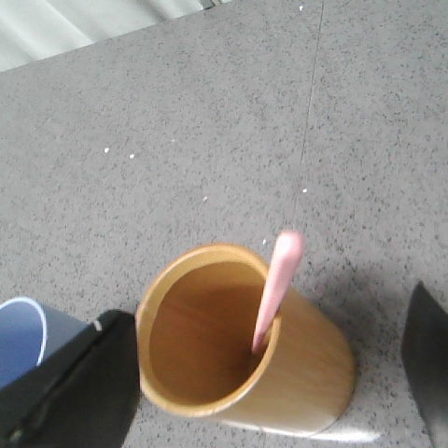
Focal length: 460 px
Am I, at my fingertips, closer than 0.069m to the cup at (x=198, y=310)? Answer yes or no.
No.
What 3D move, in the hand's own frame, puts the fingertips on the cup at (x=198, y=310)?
0.039m to the left / 0.074m down / 0.130m forward.
